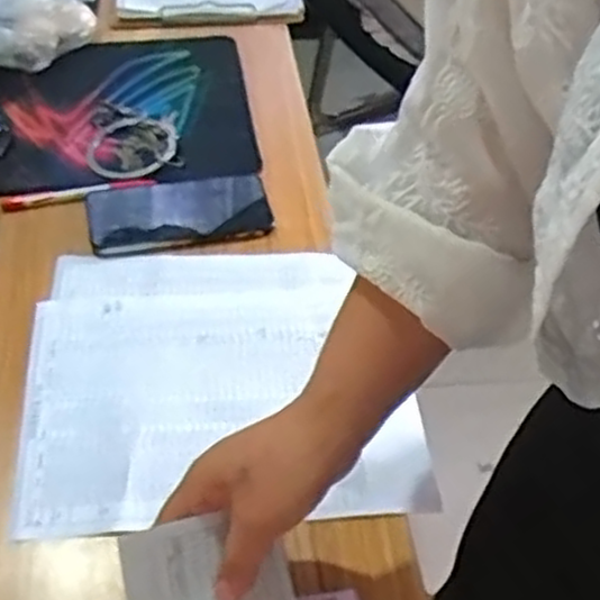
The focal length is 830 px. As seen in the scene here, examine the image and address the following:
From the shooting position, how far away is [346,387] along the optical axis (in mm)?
430

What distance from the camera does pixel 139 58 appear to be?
2.957ft

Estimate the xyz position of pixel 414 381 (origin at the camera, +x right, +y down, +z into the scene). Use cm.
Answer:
(6.1, 4.4, 44.8)

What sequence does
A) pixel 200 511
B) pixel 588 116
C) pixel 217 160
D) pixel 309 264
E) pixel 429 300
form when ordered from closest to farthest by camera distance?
1. pixel 588 116
2. pixel 429 300
3. pixel 200 511
4. pixel 309 264
5. pixel 217 160

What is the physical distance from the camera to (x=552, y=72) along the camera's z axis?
1.051ft

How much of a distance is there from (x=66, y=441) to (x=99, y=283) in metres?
0.150

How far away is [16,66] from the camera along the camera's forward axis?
34.57 inches

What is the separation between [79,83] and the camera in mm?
872

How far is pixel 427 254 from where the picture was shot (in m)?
0.396

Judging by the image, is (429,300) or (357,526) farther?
(357,526)

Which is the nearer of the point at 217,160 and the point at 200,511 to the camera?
the point at 200,511

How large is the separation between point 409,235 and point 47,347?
35.7 cm

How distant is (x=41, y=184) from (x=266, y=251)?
0.737 feet

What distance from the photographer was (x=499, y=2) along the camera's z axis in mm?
362

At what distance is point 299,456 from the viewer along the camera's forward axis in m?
0.424

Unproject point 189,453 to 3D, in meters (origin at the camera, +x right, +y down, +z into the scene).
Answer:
(-0.080, 0.110, 0.587)

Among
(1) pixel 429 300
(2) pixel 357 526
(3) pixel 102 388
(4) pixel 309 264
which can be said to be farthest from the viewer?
(4) pixel 309 264

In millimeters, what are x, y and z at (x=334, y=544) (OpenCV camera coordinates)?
(23, 164, 550)

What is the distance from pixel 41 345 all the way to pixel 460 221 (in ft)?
1.237

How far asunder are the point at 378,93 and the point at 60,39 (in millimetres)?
1376

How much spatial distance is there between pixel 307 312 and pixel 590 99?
1.404ft

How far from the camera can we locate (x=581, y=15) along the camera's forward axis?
301mm

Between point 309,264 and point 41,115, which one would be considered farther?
point 41,115
